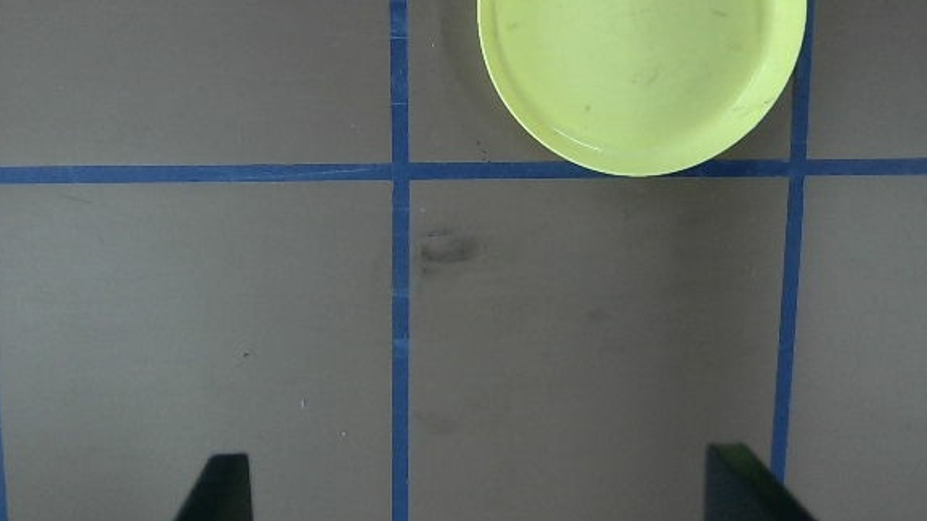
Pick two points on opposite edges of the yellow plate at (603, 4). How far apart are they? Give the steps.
Physical size ≈ 18.5 cm
Endpoints: (477, 4), (805, 4)
Size in the image = 805 - 477 = 328 px
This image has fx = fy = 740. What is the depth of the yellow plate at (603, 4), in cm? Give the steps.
Depth = focal length × physical size / size in the image = 740 × 18.5 / 328 = 41.7 cm
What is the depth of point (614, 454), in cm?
46.2
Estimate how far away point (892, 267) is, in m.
0.455
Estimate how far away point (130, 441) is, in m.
0.448
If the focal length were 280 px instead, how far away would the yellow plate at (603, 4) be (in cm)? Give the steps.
Depth = focal length × physical size / size in the image = 280 × 18.5 / 328 = 15.8 cm
